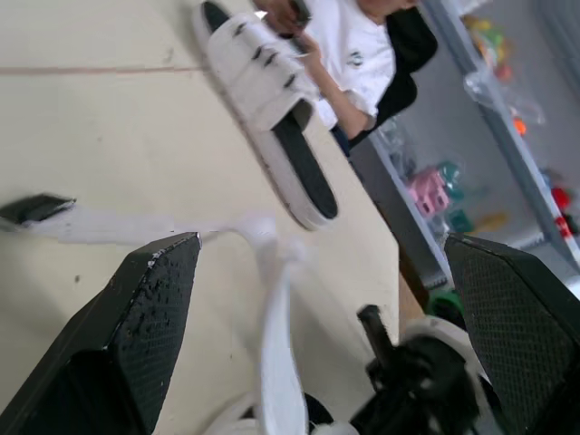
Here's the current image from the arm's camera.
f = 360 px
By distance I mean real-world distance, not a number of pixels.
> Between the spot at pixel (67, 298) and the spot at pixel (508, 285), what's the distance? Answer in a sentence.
Going straight from the spot at pixel (67, 298) to the spot at pixel (508, 285) covers 5.8 inches.
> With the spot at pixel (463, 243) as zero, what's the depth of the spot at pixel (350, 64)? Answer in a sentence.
Along the optical axis, the spot at pixel (350, 64) lies beyond the spot at pixel (463, 243) by 37.5 inches.
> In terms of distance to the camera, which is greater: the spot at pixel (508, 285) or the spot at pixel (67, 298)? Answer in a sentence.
Of the two, the spot at pixel (508, 285) and the spot at pixel (67, 298), the farther is the spot at pixel (67, 298).
